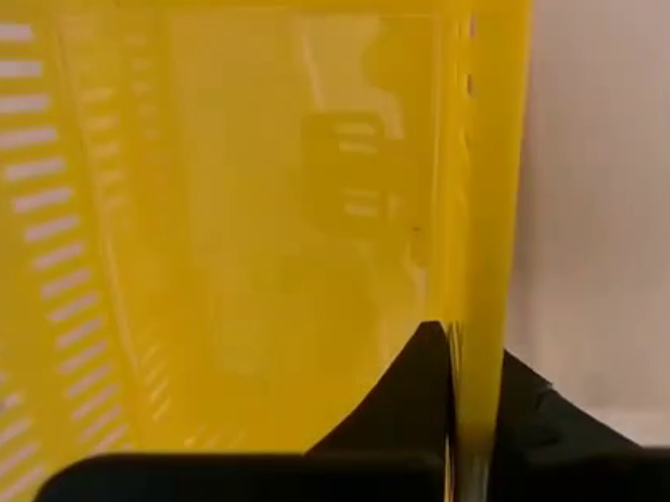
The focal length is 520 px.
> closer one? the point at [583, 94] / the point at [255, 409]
the point at [583, 94]
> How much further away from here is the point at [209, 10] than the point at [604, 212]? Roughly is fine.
approx. 48 millimeters
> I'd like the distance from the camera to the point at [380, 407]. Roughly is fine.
approx. 68 millimeters
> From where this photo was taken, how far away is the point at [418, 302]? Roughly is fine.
approx. 167 millimeters
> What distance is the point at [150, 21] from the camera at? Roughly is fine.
approx. 165 millimeters
